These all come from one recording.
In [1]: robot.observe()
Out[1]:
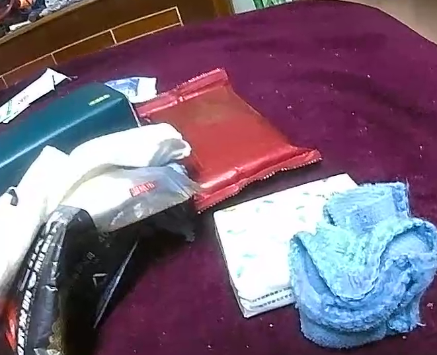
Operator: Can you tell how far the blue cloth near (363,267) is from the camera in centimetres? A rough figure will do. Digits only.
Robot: 12
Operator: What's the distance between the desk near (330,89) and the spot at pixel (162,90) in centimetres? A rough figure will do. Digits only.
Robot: 18
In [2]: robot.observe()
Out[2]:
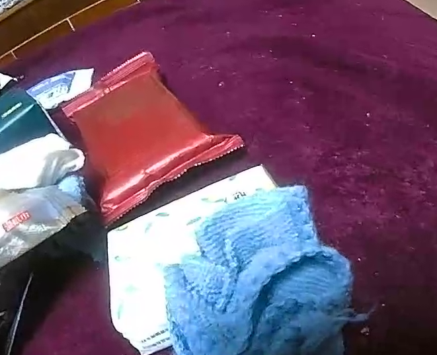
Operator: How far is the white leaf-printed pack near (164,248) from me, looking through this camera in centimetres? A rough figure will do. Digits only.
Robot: 15
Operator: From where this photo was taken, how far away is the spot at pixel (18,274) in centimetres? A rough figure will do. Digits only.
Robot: 16
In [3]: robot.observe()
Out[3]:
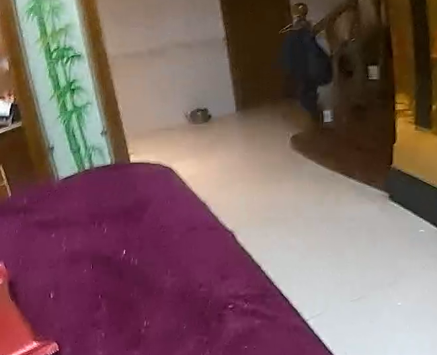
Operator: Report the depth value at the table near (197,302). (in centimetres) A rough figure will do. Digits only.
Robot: 31
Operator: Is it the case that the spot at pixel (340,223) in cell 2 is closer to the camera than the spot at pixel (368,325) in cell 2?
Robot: Nope.
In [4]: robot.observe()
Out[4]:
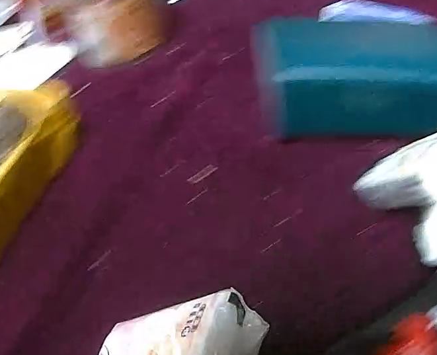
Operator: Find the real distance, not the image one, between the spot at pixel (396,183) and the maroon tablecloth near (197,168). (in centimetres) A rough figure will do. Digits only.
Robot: 12
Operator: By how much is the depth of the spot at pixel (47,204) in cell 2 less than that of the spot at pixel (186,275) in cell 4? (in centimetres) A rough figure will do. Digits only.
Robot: 4
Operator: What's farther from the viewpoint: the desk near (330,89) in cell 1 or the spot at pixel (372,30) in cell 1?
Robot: spot at pixel (372,30) in cell 1
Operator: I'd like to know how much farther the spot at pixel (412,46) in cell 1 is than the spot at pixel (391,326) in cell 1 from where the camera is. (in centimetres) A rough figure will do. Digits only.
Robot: 27
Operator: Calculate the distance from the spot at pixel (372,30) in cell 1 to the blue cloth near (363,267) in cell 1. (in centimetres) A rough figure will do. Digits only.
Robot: 43
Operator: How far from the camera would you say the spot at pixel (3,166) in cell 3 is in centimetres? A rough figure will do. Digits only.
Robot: 114
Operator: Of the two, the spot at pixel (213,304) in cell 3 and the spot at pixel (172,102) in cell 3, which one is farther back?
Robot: spot at pixel (172,102) in cell 3
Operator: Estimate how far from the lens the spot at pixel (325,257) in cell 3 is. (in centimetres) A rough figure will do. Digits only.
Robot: 173
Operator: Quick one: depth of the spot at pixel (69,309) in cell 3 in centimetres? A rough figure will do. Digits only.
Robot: 33
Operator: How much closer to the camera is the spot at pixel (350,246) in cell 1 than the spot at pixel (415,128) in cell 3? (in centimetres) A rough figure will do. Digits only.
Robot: 177
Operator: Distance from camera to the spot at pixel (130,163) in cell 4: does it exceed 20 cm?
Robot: Yep.
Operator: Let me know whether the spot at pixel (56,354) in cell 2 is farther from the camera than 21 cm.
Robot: Nope.
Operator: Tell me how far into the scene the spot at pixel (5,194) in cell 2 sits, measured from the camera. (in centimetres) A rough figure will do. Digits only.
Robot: 17
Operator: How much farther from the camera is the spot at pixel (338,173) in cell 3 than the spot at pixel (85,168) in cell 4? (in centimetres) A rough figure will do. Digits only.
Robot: 238
